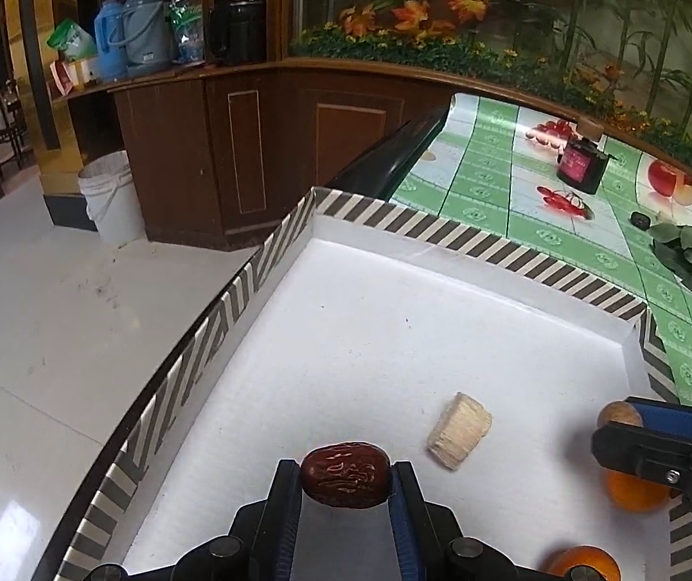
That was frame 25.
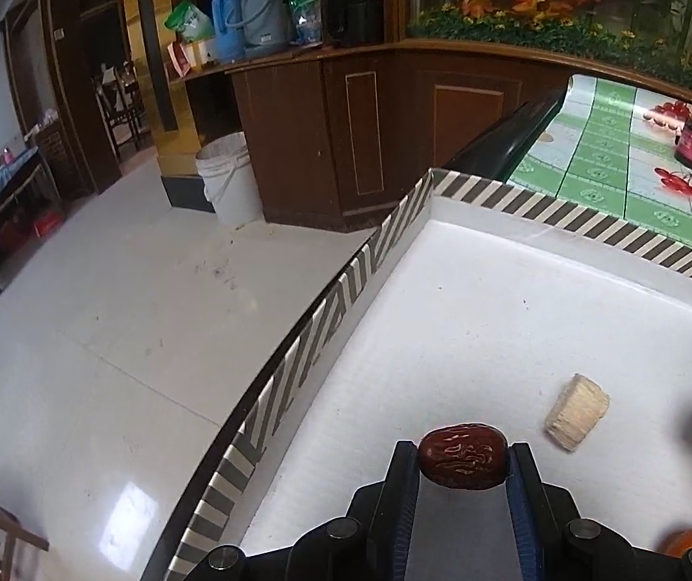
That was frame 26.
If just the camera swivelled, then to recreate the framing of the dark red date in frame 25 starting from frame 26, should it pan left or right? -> right
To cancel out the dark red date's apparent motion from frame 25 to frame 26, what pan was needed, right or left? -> right
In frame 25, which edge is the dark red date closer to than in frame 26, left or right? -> left
